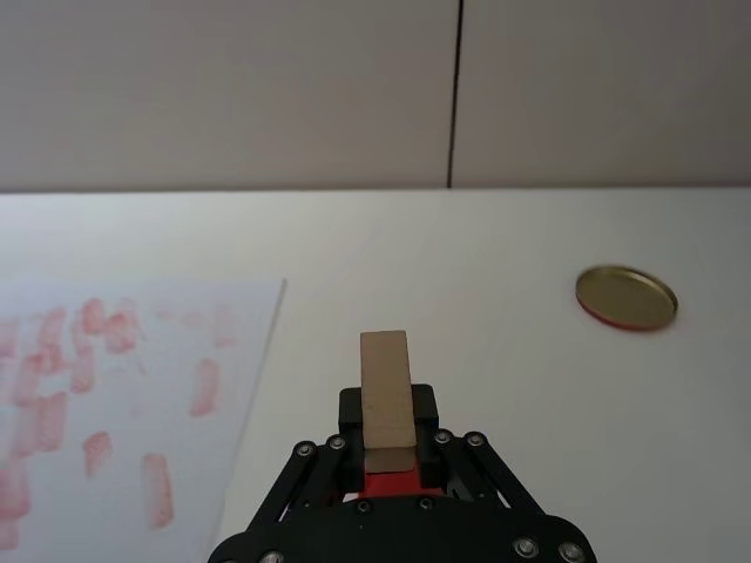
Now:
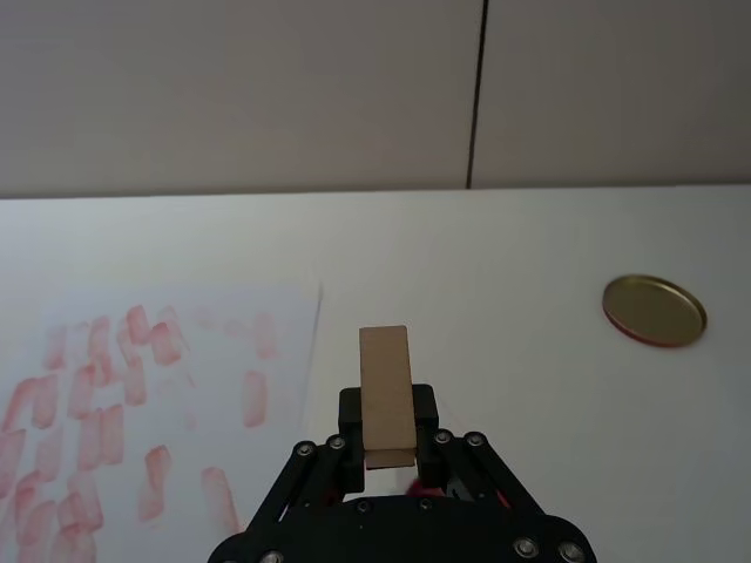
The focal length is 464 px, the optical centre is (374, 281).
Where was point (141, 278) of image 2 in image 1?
[103, 272]
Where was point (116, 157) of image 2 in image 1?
[90, 158]
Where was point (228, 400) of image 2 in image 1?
[178, 387]
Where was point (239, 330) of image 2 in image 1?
[198, 319]
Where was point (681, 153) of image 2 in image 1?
[651, 149]
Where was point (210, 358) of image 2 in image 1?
[164, 346]
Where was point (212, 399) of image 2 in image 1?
[162, 386]
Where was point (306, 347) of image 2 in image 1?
[265, 336]
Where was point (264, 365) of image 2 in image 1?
[219, 353]
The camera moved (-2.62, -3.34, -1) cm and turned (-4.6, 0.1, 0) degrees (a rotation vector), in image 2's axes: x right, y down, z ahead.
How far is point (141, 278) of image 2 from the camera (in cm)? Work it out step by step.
In image 1: (103, 272)
Lens distortion: small
With the camera's turn undone = (103, 272) rotated by (4.6, -0.1, 0) degrees = (101, 235)
Shift in y = 235 - 278 = -43 px
Pixels from centre = 235 - 281 = -46 px
Depth = (focal length * move down - pixels from centre * move ahead) / shift = (464 * (-3.34) - (-46) * (-1)) / (-43) = (-1549.76 - 46) / (-43) = -1595.76 / (-43) = 37.1 cm
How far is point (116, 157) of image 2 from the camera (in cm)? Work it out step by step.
In image 1: (90, 158)
Lens distortion: small
With the camera's turn undone = (90, 158) rotated by (4.6, -0.1, 0) degrees = (82, 117)
Shift in y = 117 - 157 = -40 px
Pixels from centre = 117 - 281 = -164 px
Depth = (focal length * move down - pixels from centre * move ahead) / shift = (464 * (-3.34) - (-164) * (-1)) / (-40) = (-1549.76 - 164) / (-40) = -1713.76 / (-40) = 42.8 cm
